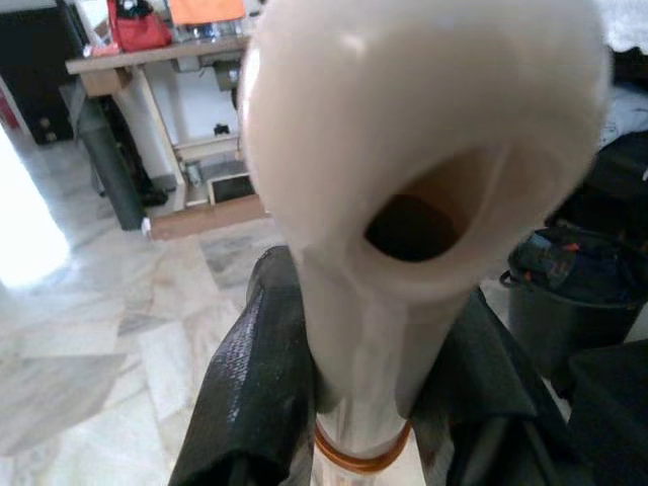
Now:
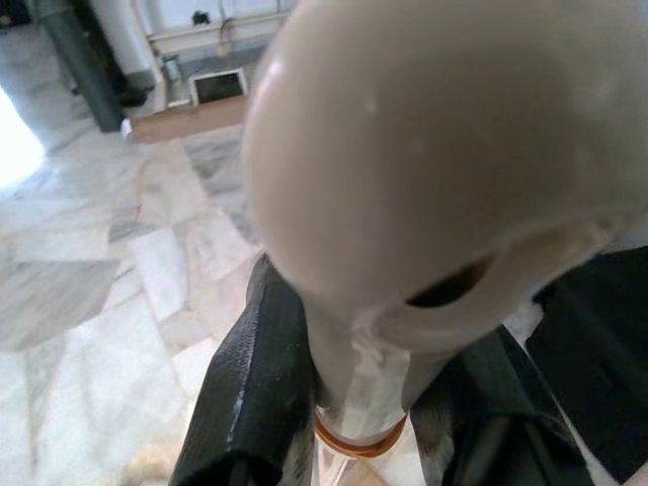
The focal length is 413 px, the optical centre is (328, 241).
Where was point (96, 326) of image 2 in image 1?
[94, 426]
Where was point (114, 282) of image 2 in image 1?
[118, 378]
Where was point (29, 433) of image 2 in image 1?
out of view
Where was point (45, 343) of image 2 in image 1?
[37, 446]
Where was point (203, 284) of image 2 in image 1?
hidden
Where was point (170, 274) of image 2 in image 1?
[175, 370]
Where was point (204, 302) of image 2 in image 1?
hidden
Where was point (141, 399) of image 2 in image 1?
out of view
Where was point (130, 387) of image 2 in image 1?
out of view
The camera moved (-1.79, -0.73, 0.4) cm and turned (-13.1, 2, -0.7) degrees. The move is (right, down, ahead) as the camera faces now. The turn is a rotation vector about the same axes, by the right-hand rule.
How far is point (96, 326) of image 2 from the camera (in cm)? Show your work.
Same point in image 1: (94, 426)
Lens distortion: small
With the camera's turn undone = (94, 426) rotated by (13.1, -2, 0.7) degrees = (90, 321)
Parallax in x = 90 - 96 = -6 px, too small to triangulate
Estimated depth ≈ 105.1 cm
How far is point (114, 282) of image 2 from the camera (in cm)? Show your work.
Same point in image 1: (118, 378)
Lens distortion: small
With the camera's turn undone = (118, 378) rotated by (13.1, -2, 0.7) degrees = (109, 278)
Parallax in x = 109 - 114 = -5 px, too small to triangulate
Estimated depth ≈ 115.5 cm
